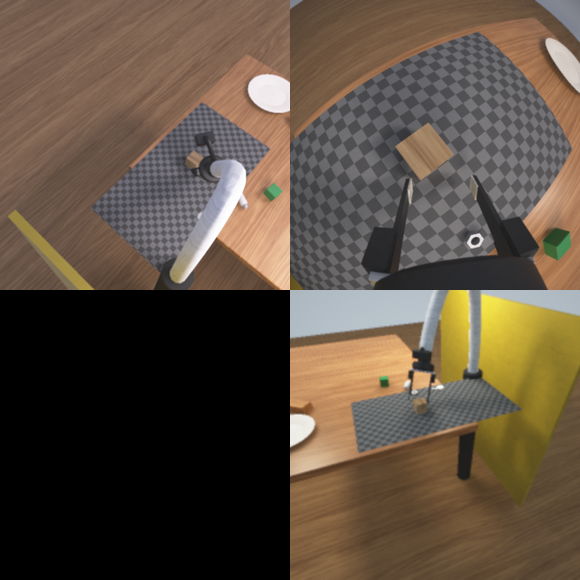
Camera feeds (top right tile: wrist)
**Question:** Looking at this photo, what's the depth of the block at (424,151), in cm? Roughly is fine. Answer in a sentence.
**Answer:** Seen from the camera, the block at (424,151) lies at a depth of 14 cm.

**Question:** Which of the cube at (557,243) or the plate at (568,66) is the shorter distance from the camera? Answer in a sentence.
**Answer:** Between the cube at (557,243) and the plate at (568,66), the one closer to the camera is the cube.

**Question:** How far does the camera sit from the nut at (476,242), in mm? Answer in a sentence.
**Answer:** From the lens, the nut at (476,242) is about 161 mm away.

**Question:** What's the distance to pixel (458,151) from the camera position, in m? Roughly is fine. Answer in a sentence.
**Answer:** Seen from the camera, pixel (458,151) lies at a depth of 0.19 m.

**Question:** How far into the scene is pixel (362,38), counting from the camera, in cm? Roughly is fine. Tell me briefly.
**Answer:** Pixel (362,38) sits 106 cm from the camera.

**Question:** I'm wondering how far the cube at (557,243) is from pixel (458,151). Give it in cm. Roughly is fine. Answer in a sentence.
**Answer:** In the real scene, pixel (458,151) and the cube at (557,243) are separated by 22 cm, point to point.

